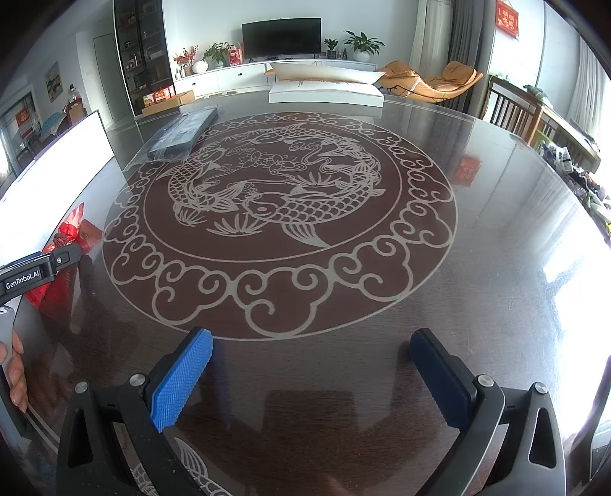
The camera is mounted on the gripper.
Of the spot at pixel x=202, y=366 and the flat white box @ x=325, y=94, the lower depth value goes to the spot at pixel x=202, y=366.
Checking the spot at pixel x=131, y=115 against the spot at pixel x=421, y=297, the farther from the camera turns out to be the spot at pixel x=131, y=115.
In this image, the spot at pixel x=446, y=171 is behind the spot at pixel x=459, y=390 by roughly 15.3cm.
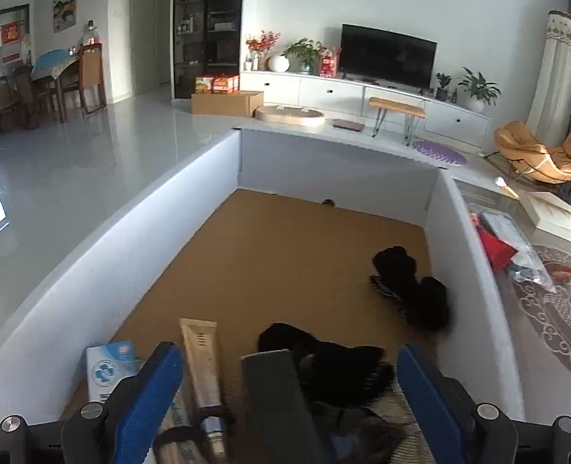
Of the white-walled box @ x=172, y=194 and the spot at pixel x=382, y=171, the lower depth value goes to the white-walled box @ x=172, y=194.
Checking the spot at pixel x=168, y=214 against the spot at pixel x=382, y=116, the farther from the camera turns out to be the spot at pixel x=382, y=116.
